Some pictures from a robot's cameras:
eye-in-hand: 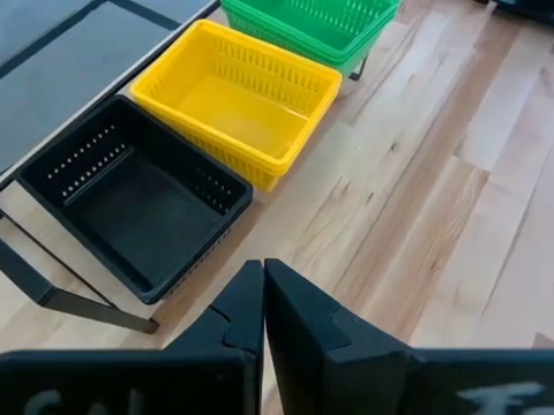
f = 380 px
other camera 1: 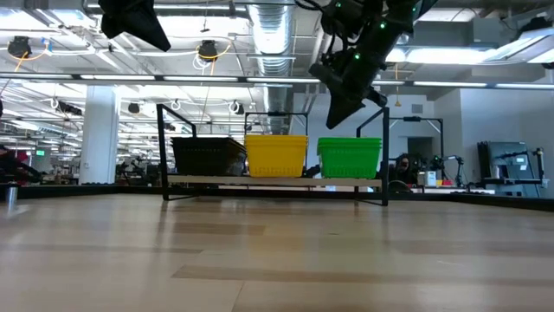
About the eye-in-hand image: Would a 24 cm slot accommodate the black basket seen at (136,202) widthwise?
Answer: yes
